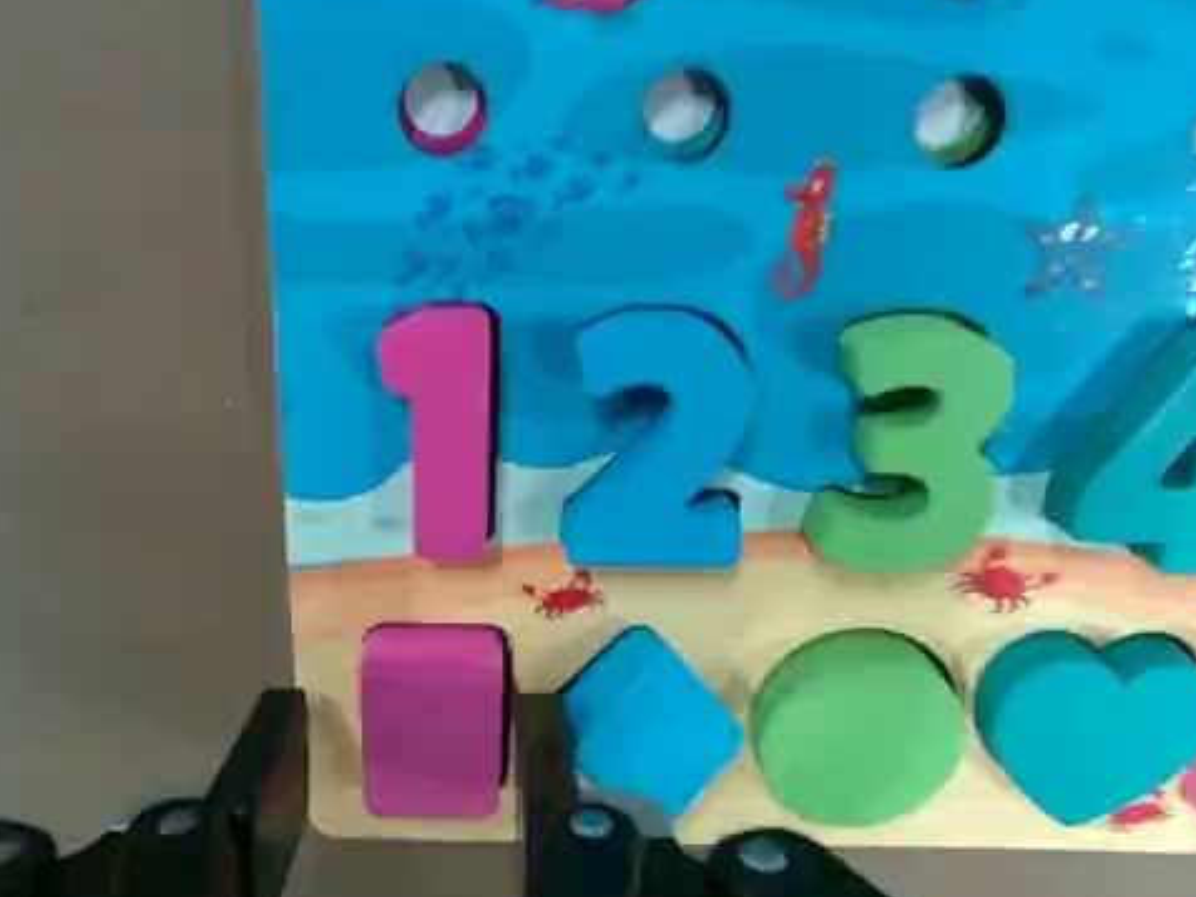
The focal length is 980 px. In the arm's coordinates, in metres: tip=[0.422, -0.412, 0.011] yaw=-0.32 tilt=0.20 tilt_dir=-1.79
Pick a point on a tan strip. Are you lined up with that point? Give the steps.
Tan strip: pixel (664, 594)
Where the gripper would land: (415, 742)
Error right in the picture ≈ 0.039 m
Error up in the picture ≈ 0.026 m
Picture right, in the arm's axes = (cos(yaw), sin(yaw)) = (cos(-0.32), sin(-0.32)) = (0.949, -0.315)
Picture up, in the arm's axes = (-sin(yaw), cos(yaw)) = (0.315, 0.949)
Move = error right * picture right + error up * picture up = 0.039 * (0.949, -0.315) + 0.026 * (0.315, 0.949) = (0.045, 0.012) m
Target = tip + move = (0.422, -0.412) + (0.045, 0.012) = (0.467, -0.400) m
Length of the move = sqrt(0.045^2 + 0.012^2) = 0.047 m
Lined up (within 0.02 m)? 0.047 >= 0.02, so no
